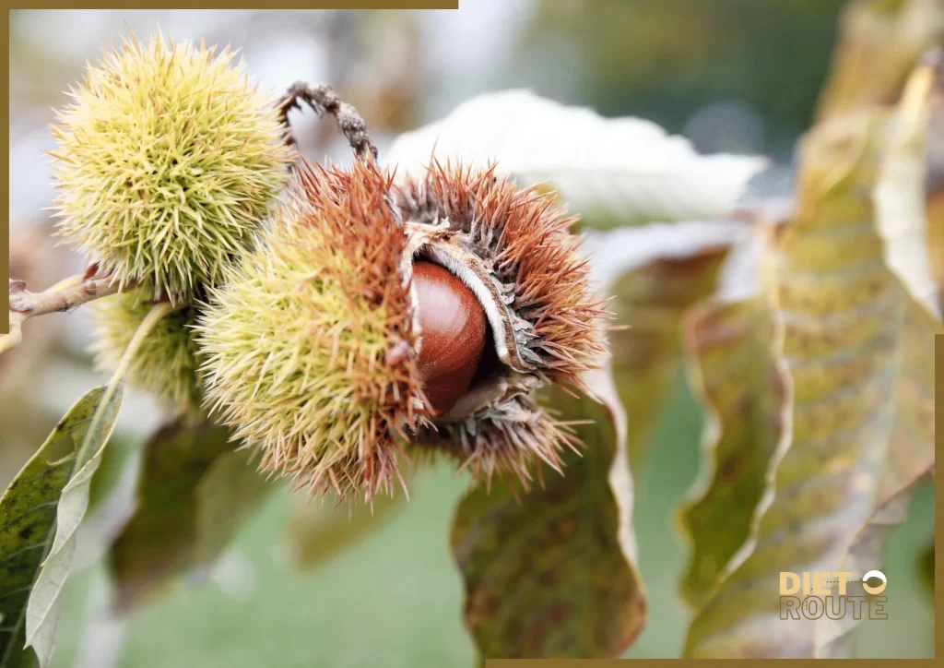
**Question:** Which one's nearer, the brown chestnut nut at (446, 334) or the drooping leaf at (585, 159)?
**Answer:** the brown chestnut nut

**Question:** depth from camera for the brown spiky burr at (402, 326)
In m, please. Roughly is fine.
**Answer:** 0.17 m

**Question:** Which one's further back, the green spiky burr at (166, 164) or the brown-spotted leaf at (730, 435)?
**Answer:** the brown-spotted leaf

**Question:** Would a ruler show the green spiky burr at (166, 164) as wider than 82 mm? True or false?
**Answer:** false

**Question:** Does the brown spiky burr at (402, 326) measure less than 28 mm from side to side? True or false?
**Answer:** false

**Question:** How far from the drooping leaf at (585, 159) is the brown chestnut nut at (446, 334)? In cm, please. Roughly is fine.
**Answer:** 8 cm

